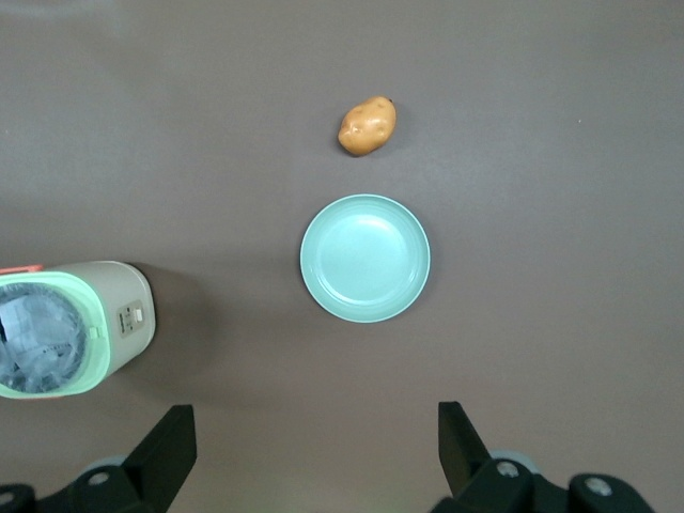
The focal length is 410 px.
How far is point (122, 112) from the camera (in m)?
0.639
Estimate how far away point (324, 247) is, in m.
0.646
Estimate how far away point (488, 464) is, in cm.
9.8
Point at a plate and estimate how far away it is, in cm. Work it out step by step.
Pixel: (363, 259)
Opposite edges: (306, 288), (423, 229)
Size in the image = sqrt((423 - 306)^2 + (288 - 229)^2) = 131 px
Physical size: about 20.0 cm
Depth = focal length * physical size / size in the image = 410 * 20.0 / 131 = 62.6 cm
